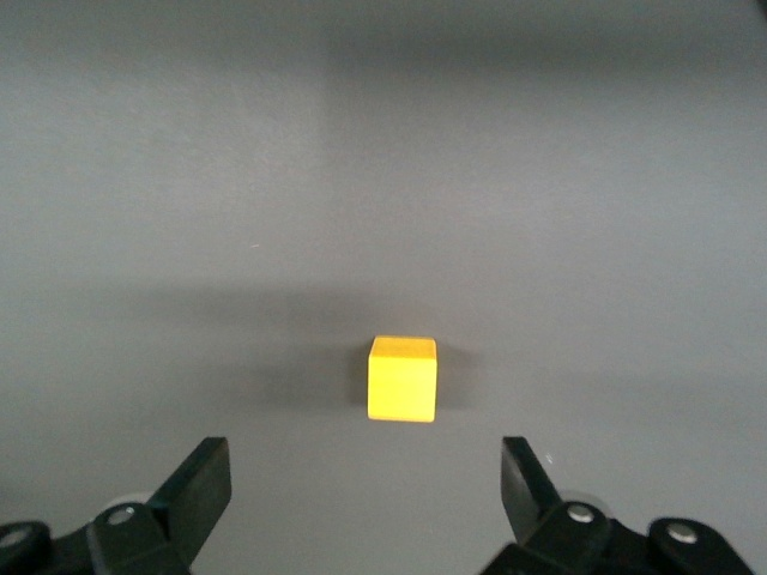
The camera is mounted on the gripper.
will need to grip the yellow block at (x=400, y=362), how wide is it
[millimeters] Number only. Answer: 49
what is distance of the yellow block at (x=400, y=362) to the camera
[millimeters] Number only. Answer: 336
